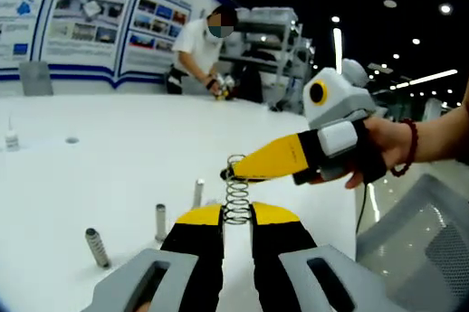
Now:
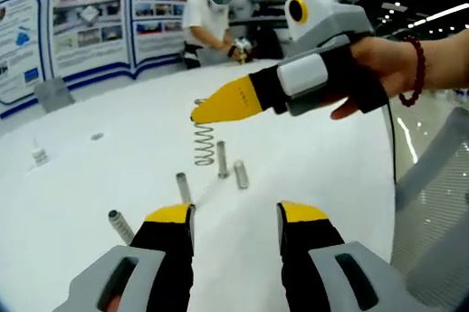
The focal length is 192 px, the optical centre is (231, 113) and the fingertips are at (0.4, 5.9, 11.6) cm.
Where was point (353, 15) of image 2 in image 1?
[364, 97]
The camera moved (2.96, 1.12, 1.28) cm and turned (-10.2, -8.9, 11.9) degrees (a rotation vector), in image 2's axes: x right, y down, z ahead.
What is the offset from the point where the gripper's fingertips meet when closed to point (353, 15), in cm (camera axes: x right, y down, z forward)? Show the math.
Match in image 1: (364, 97)
Lens distortion: too large to triangulate
Depth by eye ≈ 12.4 cm
Right of the camera ≈ 10.5 cm
Down from the camera ≈ -8.4 cm
From the fingertips = (right, down, depth) − fingertips = (10.5, -8.4, 12.4) − (0.4, 5.9, 11.6) = (10.1, -14.3, 0.8) cm
Would the fingertips close on that exact spot? no
